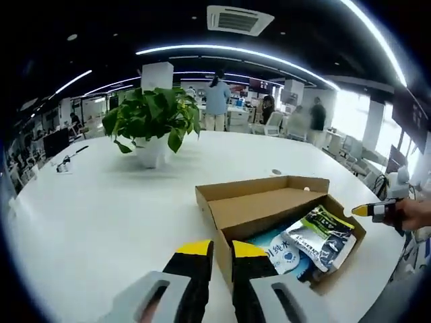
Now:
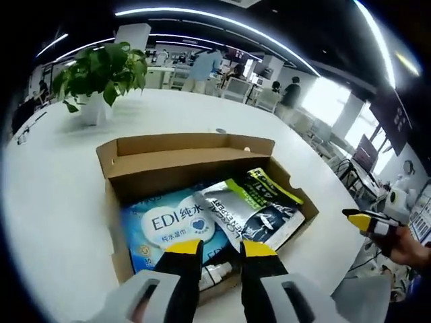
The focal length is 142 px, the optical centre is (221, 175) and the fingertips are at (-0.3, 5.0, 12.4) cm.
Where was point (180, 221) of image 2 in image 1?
[274, 256]
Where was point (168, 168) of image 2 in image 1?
[264, 217]
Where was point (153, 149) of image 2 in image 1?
[229, 195]
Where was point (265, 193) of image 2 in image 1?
[328, 225]
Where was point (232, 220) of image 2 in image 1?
[311, 249]
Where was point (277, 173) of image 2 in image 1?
[333, 207]
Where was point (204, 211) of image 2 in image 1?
[290, 245]
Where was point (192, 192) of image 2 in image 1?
[279, 232]
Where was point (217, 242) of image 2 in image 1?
[302, 266]
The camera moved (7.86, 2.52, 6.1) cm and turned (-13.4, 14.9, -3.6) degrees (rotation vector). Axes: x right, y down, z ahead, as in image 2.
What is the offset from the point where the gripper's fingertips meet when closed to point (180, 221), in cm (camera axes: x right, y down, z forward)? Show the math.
Same point in image 1: (274, 256)
Lens distortion: too large to triangulate
Depth by eye ≈ 17.5 cm
Right of the camera ≈ -5.5 cm
Down from the camera ≈ 6.1 cm
From the fingertips = (right, down, depth) - fingertips = (-5.5, 6.1, 17.5) - (-0.3, 5.0, 12.4) = (-5.2, 1.1, 5.1) cm
Would the fingertips close on that exact spot? no
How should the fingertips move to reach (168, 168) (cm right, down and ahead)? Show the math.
Same point in image 1: (264, 217)
Lens distortion: too large to triangulate
Depth by eye ≈ 17.4 cm
Right of the camera ≈ -7.0 cm
Down from the camera ≈ -0.9 cm
From the fingertips = (right, down, depth) - fingertips = (-7.0, -0.9, 17.4) - (-0.3, 5.0, 12.4) = (-6.7, -5.9, 5.0) cm
Would the fingertips close on that exact spot? no
